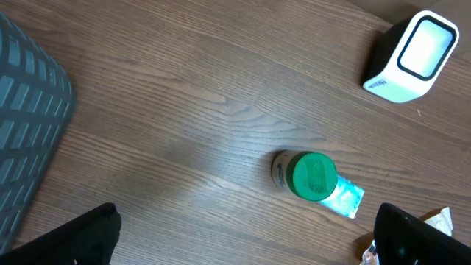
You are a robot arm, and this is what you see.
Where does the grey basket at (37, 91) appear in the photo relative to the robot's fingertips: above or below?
Above.

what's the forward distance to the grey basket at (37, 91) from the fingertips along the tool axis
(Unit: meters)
0.146 meters forward.

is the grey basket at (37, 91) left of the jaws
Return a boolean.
True

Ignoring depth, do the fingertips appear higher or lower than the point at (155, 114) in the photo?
Lower.

